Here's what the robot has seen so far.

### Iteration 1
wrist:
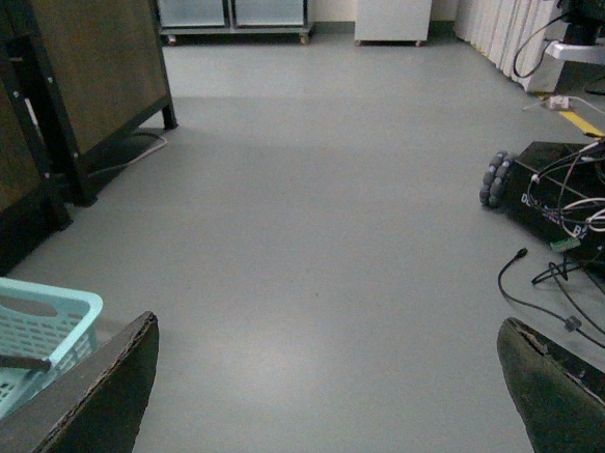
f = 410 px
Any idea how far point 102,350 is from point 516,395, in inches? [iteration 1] Estimated: 3.5 inches.

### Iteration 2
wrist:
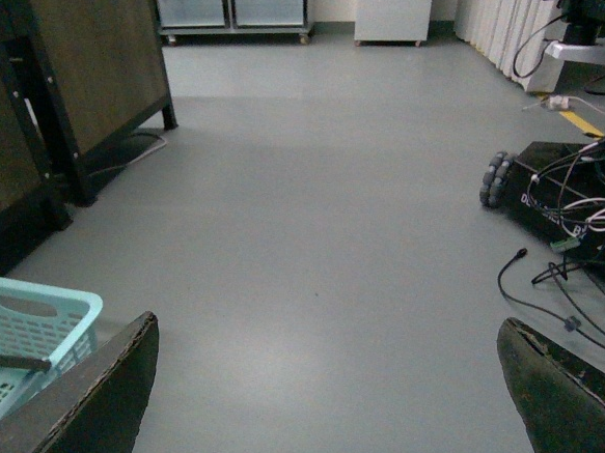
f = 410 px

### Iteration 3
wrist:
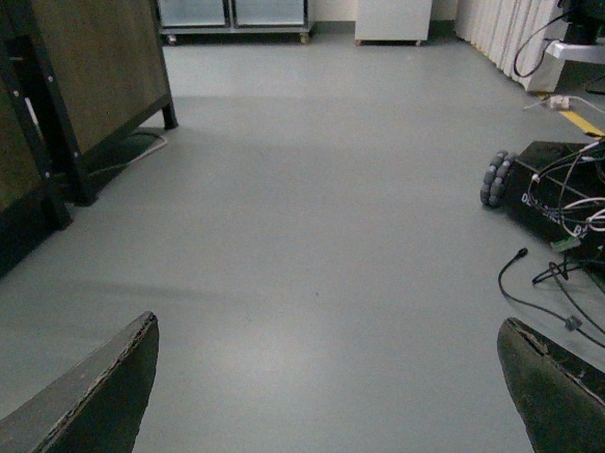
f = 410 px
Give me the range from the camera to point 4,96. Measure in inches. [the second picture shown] Roughly 36.2 inches from the viewpoint.
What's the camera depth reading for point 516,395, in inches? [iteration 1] 3.6 inches from the camera.
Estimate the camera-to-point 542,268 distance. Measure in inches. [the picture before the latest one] 38.2 inches.
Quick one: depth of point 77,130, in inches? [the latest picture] Point 77,130 sits about 45.3 inches away.
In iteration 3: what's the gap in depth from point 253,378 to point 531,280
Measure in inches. 8.5 inches.
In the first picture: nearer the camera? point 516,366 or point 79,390 Point 79,390 is the nearer one.
